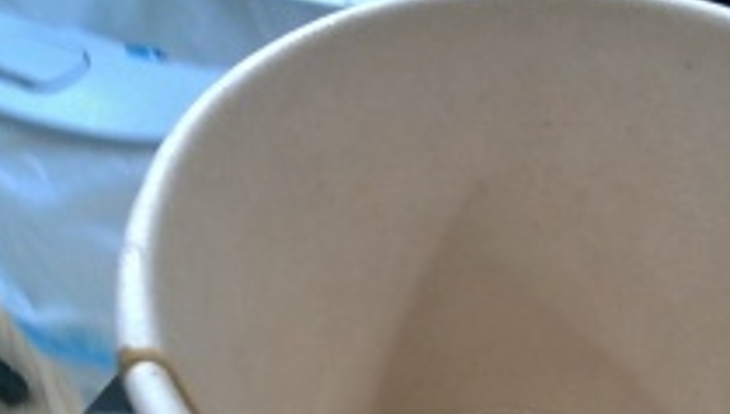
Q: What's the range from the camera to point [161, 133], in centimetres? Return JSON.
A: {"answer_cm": 23.0}
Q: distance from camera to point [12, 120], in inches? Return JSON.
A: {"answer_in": 9.5}
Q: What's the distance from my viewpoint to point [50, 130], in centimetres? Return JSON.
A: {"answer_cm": 23.7}
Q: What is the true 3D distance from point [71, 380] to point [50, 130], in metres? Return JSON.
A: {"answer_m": 0.271}
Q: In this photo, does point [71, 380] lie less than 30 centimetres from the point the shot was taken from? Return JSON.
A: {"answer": false}
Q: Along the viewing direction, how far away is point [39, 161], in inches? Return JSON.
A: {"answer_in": 9.8}
